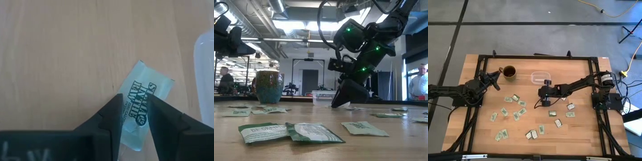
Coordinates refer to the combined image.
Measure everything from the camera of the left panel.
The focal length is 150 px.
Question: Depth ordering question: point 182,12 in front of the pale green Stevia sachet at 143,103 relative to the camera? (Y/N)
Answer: N.

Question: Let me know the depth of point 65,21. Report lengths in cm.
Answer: Looks like 11 centimeters.

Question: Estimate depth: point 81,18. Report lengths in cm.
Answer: Approximately 11 centimeters.

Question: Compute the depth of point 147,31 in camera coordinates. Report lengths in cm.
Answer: 12 centimeters, roughly.

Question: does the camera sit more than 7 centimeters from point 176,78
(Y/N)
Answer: Y.

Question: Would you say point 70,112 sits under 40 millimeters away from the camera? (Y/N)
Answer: N.

